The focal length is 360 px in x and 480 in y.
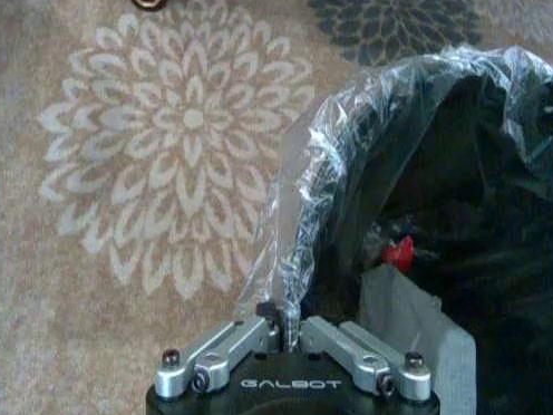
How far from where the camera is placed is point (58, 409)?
39.1 cm

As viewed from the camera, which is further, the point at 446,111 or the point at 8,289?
the point at 8,289

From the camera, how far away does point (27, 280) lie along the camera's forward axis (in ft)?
1.42

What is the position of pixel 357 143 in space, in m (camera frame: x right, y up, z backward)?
(0.040, 0.024, -0.181)

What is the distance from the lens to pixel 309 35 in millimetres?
668

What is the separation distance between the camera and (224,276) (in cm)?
47.8

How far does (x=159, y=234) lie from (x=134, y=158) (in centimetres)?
10.1

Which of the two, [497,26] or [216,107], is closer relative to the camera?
[216,107]

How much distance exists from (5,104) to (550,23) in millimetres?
1056

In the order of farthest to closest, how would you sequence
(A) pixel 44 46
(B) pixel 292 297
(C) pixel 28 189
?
(A) pixel 44 46, (C) pixel 28 189, (B) pixel 292 297

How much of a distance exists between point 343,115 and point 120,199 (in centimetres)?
40.3

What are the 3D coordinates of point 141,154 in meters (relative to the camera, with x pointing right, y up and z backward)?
(-0.200, 0.060, -0.520)

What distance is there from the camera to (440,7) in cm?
75.9

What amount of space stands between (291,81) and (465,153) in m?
0.43

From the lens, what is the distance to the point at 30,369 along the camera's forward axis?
15.73 inches

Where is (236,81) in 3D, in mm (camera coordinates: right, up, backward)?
(-67, 160, -600)

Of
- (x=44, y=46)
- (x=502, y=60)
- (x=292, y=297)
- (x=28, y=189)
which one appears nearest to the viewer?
(x=292, y=297)

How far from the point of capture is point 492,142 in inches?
8.14

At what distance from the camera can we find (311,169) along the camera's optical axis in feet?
0.55

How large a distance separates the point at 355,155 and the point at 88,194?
425 mm

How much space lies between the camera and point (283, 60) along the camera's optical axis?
0.63 m

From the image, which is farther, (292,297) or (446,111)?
(446,111)

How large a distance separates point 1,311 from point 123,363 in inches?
6.01
